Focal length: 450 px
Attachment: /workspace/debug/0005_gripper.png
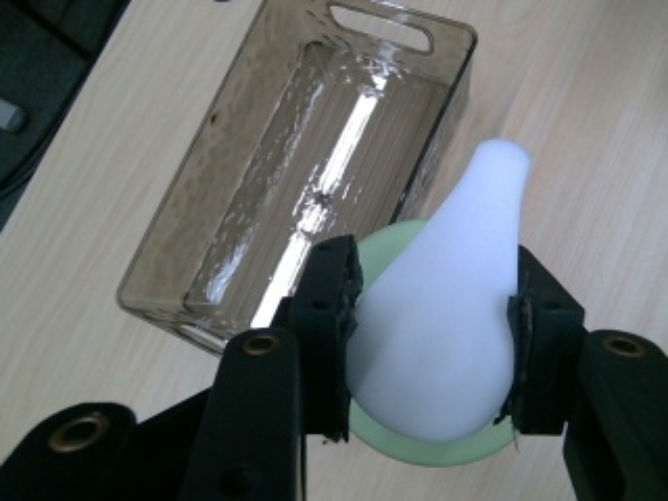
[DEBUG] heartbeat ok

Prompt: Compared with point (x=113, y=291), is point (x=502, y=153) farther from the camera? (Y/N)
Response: N.

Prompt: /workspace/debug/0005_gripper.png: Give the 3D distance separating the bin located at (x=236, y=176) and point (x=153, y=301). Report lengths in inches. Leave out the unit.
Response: 5

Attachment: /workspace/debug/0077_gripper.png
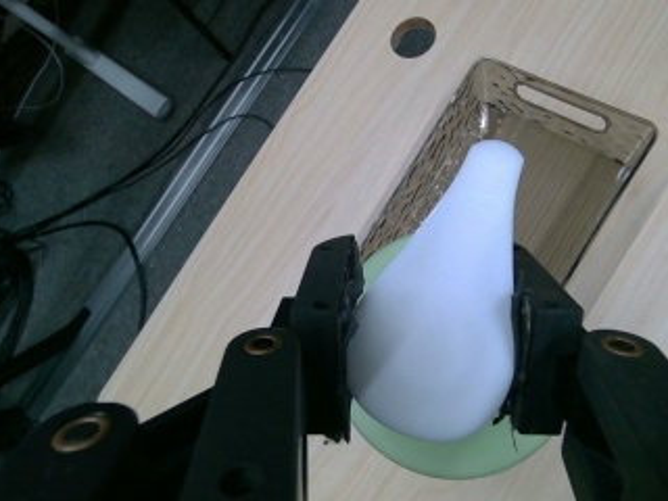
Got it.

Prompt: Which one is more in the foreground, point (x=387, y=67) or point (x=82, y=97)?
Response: point (x=387, y=67)

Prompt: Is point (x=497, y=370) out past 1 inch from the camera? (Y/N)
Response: Y.

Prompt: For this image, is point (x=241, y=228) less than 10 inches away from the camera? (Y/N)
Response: N.

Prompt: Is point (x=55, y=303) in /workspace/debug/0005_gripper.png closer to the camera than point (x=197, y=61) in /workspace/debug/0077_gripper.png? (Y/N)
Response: Y.

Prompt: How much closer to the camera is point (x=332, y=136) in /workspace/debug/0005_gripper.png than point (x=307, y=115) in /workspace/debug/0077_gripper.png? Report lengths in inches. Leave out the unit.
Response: 5

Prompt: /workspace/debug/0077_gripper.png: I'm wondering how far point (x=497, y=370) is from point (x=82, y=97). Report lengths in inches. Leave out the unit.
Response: 72

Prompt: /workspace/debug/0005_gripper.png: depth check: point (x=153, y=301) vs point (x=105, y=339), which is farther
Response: point (x=105, y=339)

